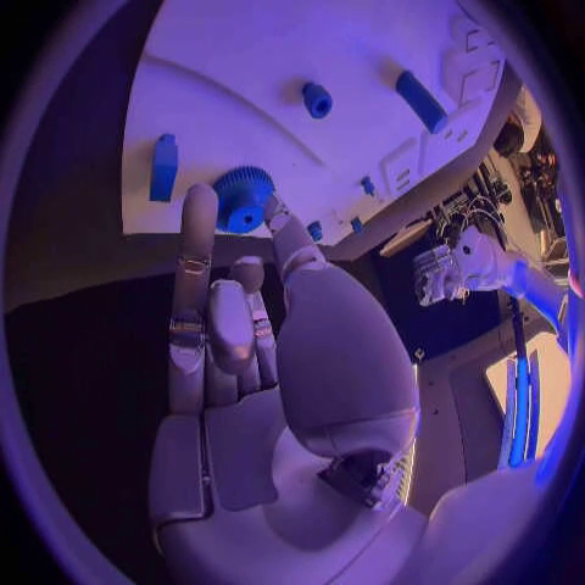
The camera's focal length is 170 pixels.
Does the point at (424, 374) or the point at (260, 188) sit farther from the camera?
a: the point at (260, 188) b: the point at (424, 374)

b

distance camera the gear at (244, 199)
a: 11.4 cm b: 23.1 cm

a

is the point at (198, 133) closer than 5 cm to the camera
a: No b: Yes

a

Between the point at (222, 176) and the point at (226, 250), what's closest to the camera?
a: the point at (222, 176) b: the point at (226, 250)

a

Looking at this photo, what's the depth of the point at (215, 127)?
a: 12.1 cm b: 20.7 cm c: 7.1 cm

c

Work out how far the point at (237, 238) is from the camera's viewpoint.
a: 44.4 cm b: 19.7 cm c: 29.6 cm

b

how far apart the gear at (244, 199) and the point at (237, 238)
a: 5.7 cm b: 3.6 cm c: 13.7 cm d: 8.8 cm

d

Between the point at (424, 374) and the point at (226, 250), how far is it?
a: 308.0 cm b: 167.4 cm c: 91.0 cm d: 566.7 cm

a

